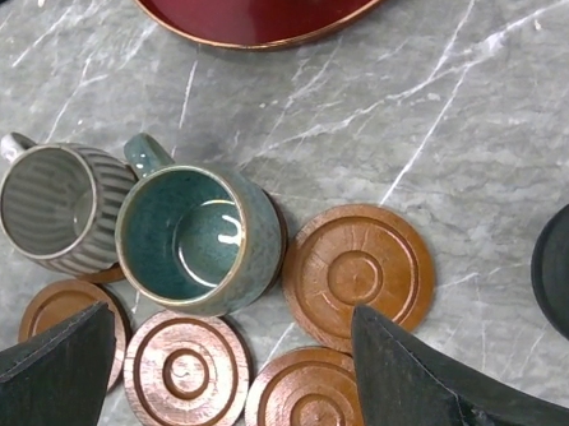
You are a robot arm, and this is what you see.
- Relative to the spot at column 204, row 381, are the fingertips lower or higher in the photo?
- The fingertips are higher in the photo.
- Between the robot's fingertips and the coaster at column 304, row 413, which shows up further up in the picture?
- The robot's fingertips are further up in the picture.
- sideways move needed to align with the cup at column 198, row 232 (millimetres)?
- The arm's lateral step to align the jaws with the cup at column 198, row 232 is 37 mm to the left.
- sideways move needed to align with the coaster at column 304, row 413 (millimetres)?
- The arm's lateral step to align the jaws with the coaster at column 304, row 413 is 46 mm to the right.
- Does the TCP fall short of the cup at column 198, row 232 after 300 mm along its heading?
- No
